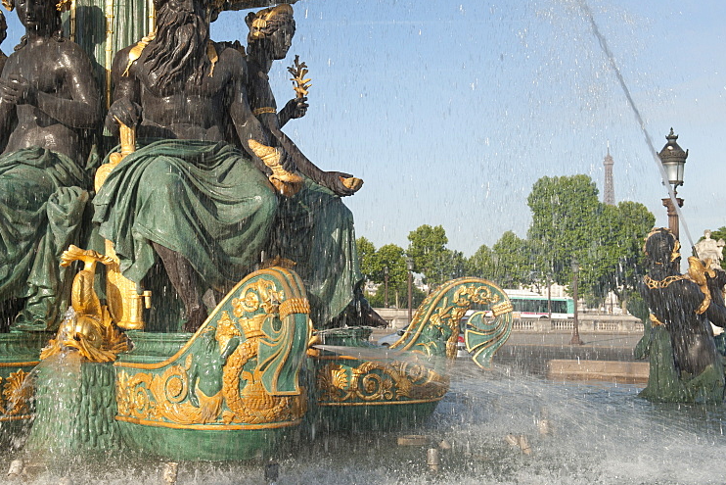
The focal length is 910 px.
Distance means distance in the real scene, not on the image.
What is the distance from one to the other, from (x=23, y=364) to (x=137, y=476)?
117 cm

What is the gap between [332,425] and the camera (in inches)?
249

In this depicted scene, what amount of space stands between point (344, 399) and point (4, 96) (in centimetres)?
323

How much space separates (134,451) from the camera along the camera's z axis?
5.30 m

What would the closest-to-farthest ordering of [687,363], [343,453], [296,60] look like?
[343,453]
[296,60]
[687,363]

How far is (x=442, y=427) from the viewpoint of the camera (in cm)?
700

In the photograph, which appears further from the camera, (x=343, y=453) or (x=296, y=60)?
(x=296, y=60)

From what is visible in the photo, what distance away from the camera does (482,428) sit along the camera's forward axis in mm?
7153

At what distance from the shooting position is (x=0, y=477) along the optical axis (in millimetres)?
4895

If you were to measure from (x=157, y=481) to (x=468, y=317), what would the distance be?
3.22 metres

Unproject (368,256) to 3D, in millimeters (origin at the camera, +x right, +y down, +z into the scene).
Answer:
(307, 799, 53416)

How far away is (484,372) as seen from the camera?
7.43 meters

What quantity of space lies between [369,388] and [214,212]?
1.77 metres

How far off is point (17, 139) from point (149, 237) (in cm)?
173

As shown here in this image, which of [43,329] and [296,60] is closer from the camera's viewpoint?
[43,329]

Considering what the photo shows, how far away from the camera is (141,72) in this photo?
6.04 m

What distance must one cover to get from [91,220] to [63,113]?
98 cm

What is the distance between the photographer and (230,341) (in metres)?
4.88

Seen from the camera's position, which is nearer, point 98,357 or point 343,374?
point 98,357

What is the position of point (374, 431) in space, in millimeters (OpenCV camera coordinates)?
(78, 1341, 6508)

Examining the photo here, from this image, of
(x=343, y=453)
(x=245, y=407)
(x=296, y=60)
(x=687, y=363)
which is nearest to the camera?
(x=245, y=407)

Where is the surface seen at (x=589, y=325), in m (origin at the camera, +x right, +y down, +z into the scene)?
(10.83, 3.97, 44.06)

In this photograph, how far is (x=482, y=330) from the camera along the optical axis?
7.08m
